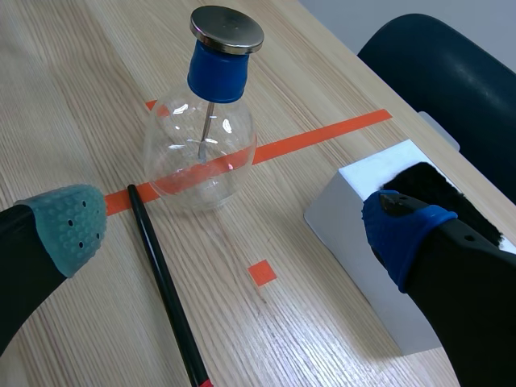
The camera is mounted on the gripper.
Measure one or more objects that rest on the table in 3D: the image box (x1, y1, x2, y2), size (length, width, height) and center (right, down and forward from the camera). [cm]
- clear glass jar: [144, 85, 256, 210], [8.4, 4.5, 10.3], [-5.0, -2.7, 25.9] cm

